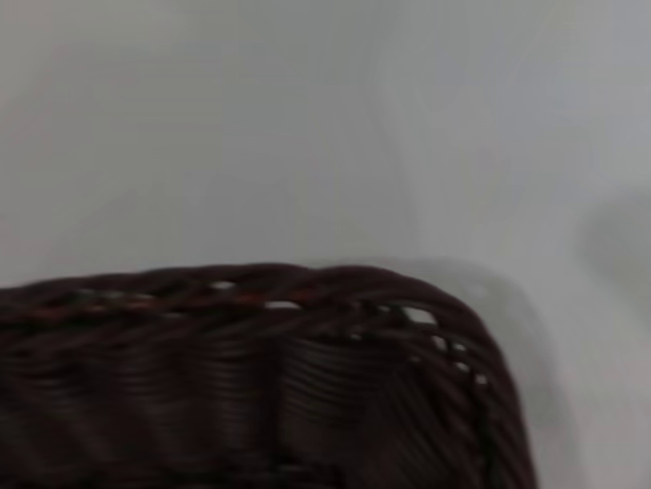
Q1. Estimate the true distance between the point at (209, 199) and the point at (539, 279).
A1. 12.5 cm

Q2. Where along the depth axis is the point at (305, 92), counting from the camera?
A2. 31.2 cm

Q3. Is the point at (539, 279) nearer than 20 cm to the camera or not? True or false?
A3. false

